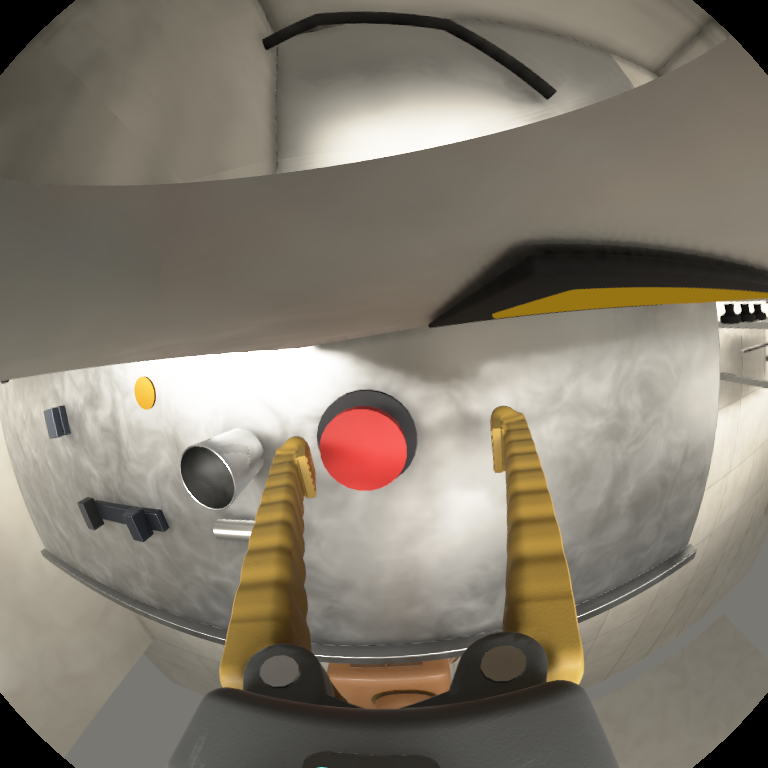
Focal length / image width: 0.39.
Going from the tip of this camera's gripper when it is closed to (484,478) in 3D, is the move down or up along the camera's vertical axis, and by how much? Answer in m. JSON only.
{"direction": "down", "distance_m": 0.042}

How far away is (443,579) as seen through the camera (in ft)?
0.935

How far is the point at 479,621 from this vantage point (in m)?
0.294

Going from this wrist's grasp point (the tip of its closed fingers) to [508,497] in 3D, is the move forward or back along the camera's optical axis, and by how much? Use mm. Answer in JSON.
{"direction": "back", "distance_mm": 115}

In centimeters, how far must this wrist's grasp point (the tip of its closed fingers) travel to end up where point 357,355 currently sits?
8.7

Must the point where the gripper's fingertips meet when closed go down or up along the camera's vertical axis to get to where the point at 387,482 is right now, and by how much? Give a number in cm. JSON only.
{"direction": "down", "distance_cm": 3.1}

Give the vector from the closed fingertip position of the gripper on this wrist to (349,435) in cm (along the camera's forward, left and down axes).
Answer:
(0.1, 4.0, -0.9)

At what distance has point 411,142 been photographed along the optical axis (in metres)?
0.225

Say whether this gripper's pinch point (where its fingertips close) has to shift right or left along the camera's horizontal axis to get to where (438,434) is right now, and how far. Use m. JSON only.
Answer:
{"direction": "right", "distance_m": 0.036}

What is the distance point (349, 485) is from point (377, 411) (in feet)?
0.221

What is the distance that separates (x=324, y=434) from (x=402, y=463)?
0.217 ft

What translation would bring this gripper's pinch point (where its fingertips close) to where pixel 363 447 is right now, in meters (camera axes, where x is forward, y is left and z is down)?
(0.002, 0.029, 0.001)

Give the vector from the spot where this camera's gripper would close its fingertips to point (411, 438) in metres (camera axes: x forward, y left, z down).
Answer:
(0.027, -0.011, -0.002)

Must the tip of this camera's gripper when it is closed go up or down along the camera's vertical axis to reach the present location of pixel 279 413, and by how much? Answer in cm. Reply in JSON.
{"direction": "up", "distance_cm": 2.1}

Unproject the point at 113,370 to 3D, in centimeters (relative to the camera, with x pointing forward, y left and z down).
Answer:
(27.4, 35.4, -1.8)

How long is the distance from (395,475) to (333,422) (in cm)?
6.5

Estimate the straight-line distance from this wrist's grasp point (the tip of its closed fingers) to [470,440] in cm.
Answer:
7.4

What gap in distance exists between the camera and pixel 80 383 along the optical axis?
0.926ft

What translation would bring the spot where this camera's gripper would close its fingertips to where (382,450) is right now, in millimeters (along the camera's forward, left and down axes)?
(1, 14, 3)

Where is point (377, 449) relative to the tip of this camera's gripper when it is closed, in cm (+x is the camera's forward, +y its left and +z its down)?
(0.1, 1.8, 0.2)
